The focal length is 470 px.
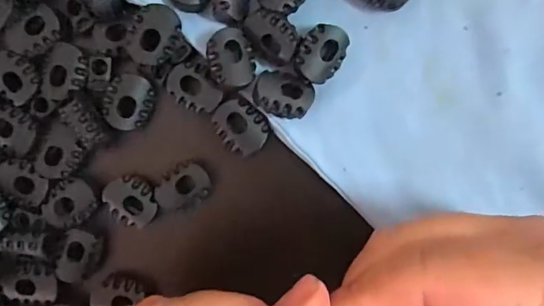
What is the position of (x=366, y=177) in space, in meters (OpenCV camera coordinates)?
(0.036, 0.009, 0.180)

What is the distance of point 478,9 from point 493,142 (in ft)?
0.16

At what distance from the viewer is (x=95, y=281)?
18.4 cm

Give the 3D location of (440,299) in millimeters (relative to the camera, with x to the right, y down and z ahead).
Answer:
(44, 38, 124)

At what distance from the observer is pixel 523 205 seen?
17.8 centimetres

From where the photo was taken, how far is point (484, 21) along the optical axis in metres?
0.17

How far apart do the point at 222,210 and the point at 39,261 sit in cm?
7.2

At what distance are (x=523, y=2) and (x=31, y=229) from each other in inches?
7.90

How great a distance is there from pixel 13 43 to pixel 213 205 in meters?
0.10

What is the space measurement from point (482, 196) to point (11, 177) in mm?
179

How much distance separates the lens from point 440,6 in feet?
0.58

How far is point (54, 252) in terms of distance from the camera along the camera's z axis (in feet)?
0.60

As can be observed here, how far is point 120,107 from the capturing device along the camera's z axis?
17.8 centimetres

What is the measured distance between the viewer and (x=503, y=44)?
6.87 inches

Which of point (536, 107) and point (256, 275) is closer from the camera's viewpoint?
point (536, 107)

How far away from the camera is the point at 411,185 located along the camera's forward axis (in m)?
0.18

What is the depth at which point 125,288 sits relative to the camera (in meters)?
0.18

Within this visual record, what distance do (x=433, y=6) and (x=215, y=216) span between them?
0.382 ft

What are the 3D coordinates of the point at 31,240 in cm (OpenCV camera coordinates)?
(-9.1, 3.3, 17.9)

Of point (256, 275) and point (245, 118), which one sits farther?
point (256, 275)

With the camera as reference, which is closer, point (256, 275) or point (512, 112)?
point (512, 112)
